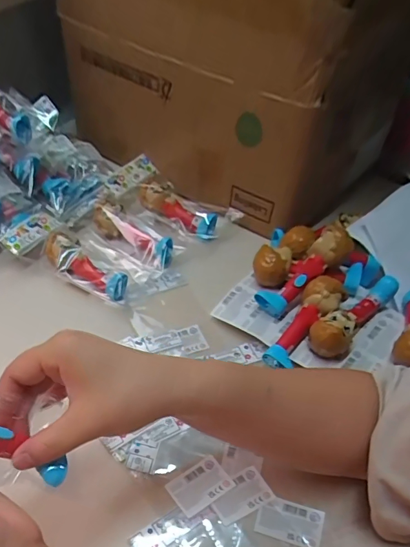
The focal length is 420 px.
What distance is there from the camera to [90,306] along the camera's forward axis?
20.61 inches

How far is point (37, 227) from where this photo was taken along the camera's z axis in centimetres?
59.7

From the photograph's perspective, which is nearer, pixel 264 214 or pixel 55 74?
pixel 264 214

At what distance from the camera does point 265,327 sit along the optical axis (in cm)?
51.6

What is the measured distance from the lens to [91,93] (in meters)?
0.757

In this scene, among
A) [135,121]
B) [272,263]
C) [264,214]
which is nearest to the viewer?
[272,263]

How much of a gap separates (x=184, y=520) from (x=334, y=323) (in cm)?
25.5

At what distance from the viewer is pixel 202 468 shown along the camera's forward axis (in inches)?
15.25

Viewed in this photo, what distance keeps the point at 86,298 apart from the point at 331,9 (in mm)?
352

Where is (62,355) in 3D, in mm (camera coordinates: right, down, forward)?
(-90, 53, 254)

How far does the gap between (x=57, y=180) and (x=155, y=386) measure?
468 millimetres

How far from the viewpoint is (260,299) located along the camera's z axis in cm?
52.1

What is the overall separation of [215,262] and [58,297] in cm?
22.2

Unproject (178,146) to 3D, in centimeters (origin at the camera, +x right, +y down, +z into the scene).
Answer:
(-4.7, -15.2, 69.7)

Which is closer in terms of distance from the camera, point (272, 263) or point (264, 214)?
point (272, 263)

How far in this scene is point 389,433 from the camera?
0.333m

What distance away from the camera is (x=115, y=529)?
0.333 meters

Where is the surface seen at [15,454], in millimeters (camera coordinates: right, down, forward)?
(-124, 116, 238)

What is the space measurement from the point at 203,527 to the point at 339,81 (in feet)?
1.585

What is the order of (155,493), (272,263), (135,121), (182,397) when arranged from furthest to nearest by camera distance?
(135,121)
(272,263)
(155,493)
(182,397)

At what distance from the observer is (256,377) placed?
1.001 feet

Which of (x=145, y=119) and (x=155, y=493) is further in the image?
(x=145, y=119)

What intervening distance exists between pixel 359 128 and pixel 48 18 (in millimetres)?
452
